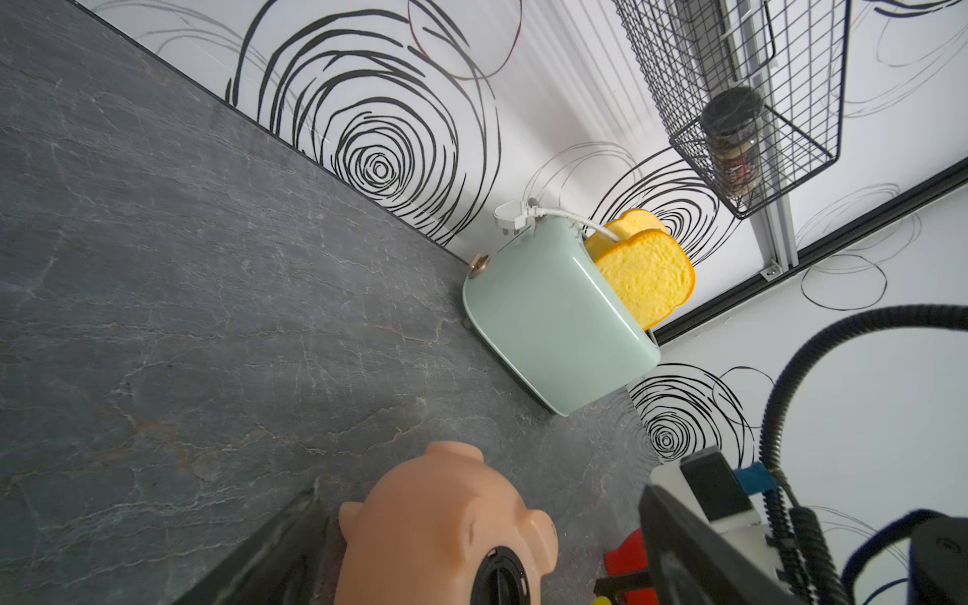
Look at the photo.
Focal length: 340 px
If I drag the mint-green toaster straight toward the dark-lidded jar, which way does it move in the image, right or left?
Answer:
right
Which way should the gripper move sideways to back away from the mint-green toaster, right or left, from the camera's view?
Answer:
left
